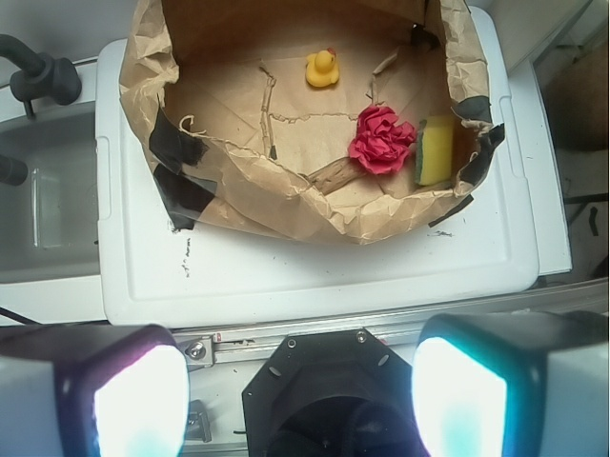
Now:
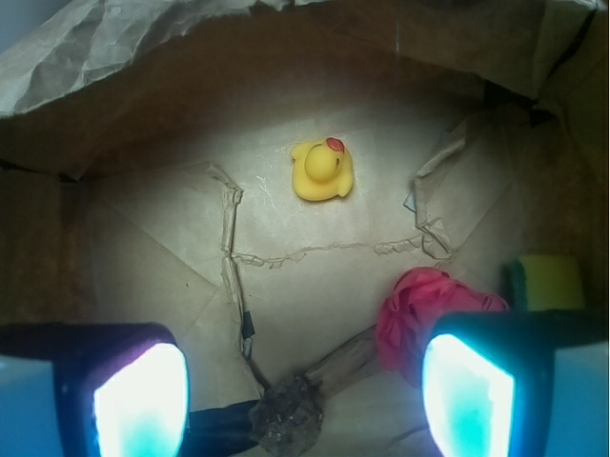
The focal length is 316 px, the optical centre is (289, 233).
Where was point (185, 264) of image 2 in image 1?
[238, 117]
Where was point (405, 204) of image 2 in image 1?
[367, 94]
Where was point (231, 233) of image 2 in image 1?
[267, 102]
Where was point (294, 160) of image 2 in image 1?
[307, 63]
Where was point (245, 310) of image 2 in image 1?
[272, 145]
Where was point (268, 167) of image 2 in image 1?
[292, 68]
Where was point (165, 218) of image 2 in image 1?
[228, 91]
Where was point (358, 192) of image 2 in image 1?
[341, 86]
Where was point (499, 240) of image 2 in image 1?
[417, 115]
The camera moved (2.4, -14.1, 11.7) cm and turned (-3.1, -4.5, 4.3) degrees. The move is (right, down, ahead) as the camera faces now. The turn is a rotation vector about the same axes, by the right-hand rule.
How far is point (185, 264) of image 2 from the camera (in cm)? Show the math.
Same point in image 1: (238, 117)
Lens distortion: small
With the camera's turn undone = (238, 117) rotated by (3.1, 4.5, -4.3) degrees = (253, 102)
Parallax in y = 102 − 264 = -162 px
Pixels from centre = 102 − 233 = -131 px
Depth = (focal length × move down − pixels from centre × move ahead) ÷ parallax = (316 × (-14.1) − (-131) × 11.7) ÷ (-162) = (-4455.6 − (-1532.7)) ÷ (-162) = -2922.9 ÷ (-162) = 18.0 cm
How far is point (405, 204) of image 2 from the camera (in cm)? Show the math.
Same point in image 1: (367, 94)
Lens distortion: small
With the camera's turn undone = (367, 94) rotated by (3.1, 4.5, -4.3) degrees = (384, 63)
Parallax in y = 63 − 204 = -141 px
Pixels from centre = 63 − 233 = -170 px
Depth = (focal length × move down − pixels from centre × move ahead) ÷ parallax = (316 × (-14.1) − (-170) × 11.7) ÷ (-141) = (-4455.6 − (-1989)) ÷ (-141) = -2466.6 ÷ (-141) = 17.5 cm
